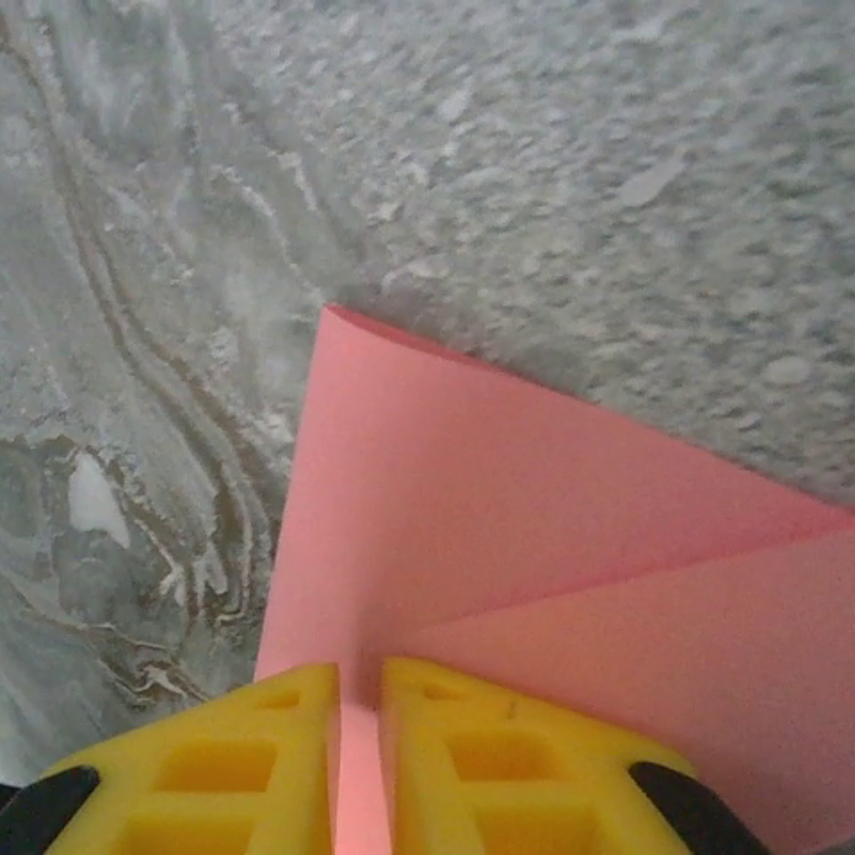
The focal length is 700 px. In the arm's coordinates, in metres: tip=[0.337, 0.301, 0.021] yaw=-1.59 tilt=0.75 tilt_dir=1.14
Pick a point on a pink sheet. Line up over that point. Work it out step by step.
Pink sheet: at (460, 490)
Where the gripper would land: (368, 690)
Gap right in the picture ≈ 0.014 m
Gap up in the picture ≈ 0.030 m
Picture right, in the arm's axes = (cos(yaw), sin(yaw)) = (cos(-1.59), sin(-1.59)) = (-0.019, -1.000)
Picture up, in the arm's axes = (-sin(yaw), cos(yaw)) = (1.000, -0.019)
Move = gap right × picture right + gap up × picture up = 0.014 × (-0.019, -1.000) + 0.030 × (1.000, -0.019) = (0.030, -0.015) m
Target = tip + move = (0.337, 0.301) + (0.030, -0.015) = (0.367, 0.286) m
Length of the move = √(0.030² + (-0.015)²) = 0.034 m
Lined up before the move (within 0.02 m)? 0.034 ≥ 0.02, so no
